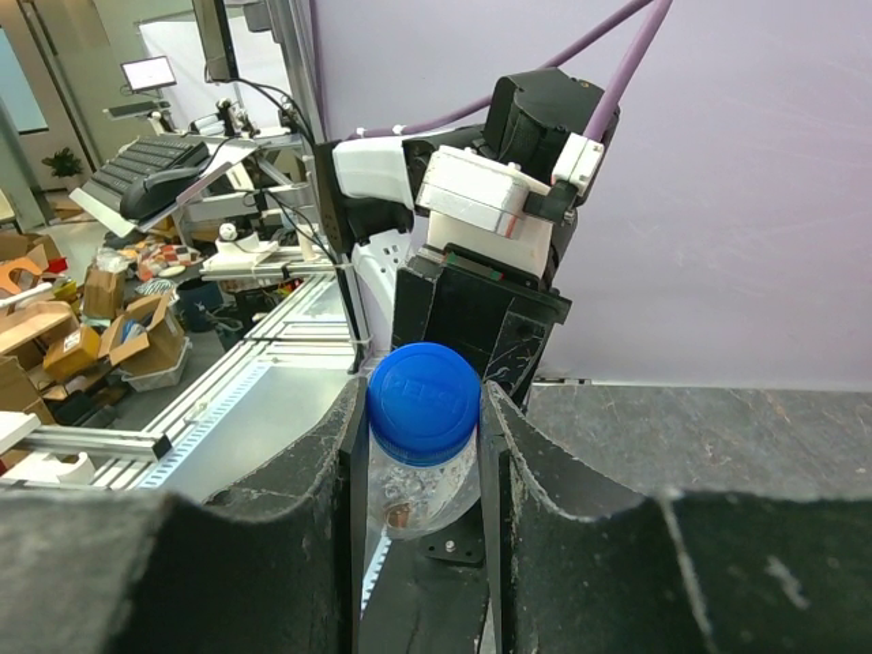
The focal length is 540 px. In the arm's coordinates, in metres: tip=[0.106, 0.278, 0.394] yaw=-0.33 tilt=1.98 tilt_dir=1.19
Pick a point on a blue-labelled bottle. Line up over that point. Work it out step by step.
Blue-labelled bottle: at (425, 388)
Where the gripper would land: (426, 391)
Offset right in the picture ≈ 0.001 m
Offset up in the picture ≈ -0.012 m
Picture right, in the arm's axes = (cos(yaw), sin(yaw)) = (cos(-0.33), sin(-0.33)) = (0.946, -0.324)
Picture up, in the arm's axes = (-sin(yaw), cos(yaw)) = (0.324, 0.946)
Move = offset right × picture right + offset up × picture up = 0.001 × (0.946, -0.324) + (-0.012) × (0.324, 0.946) = (-0.003, -0.012) m
Target = tip + move = (0.106, 0.278) + (-0.003, -0.012) = (0.103, 0.266) m
Distance to move = √((-0.003)² + (-0.012)²) = 0.012 m
Lined up to begin with (within 0.02 m)? 0.012 < 0.02, so yes
